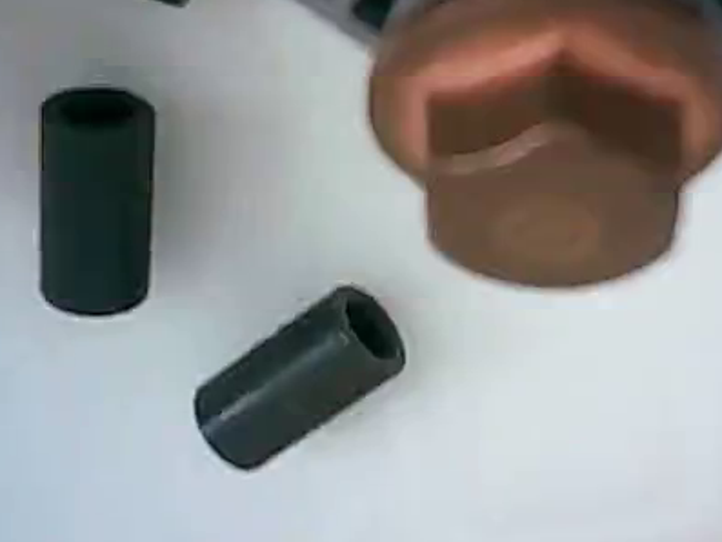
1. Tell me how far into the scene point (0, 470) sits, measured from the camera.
24.4 centimetres
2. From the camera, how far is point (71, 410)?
25.5 centimetres
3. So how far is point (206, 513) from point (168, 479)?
1.6 centimetres
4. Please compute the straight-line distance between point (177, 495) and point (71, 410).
4.2 centimetres
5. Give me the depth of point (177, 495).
25.1 centimetres
